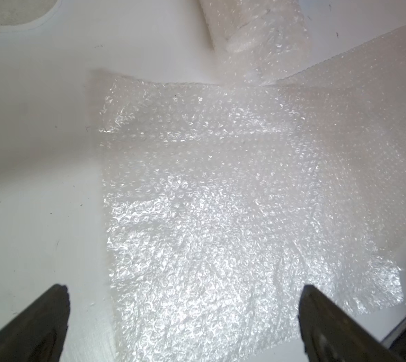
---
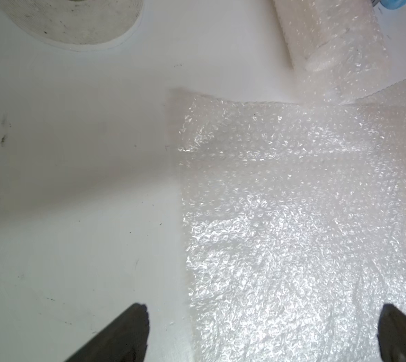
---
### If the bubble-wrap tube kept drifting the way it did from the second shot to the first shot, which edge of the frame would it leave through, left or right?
Left.

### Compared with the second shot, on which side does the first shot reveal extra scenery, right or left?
Right.

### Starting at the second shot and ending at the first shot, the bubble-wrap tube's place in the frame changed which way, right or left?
Left.

